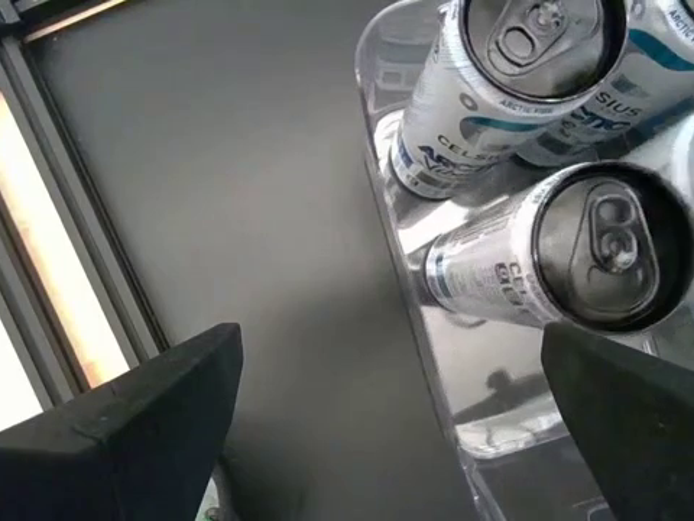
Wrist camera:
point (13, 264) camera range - 10.9 inches
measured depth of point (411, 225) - 12.0 inches
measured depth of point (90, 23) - 12.2 inches
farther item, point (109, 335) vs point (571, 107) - Point (109, 335)
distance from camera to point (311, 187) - 12.0 inches
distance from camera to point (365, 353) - 11.8 inches
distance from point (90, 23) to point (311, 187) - 7.1 inches
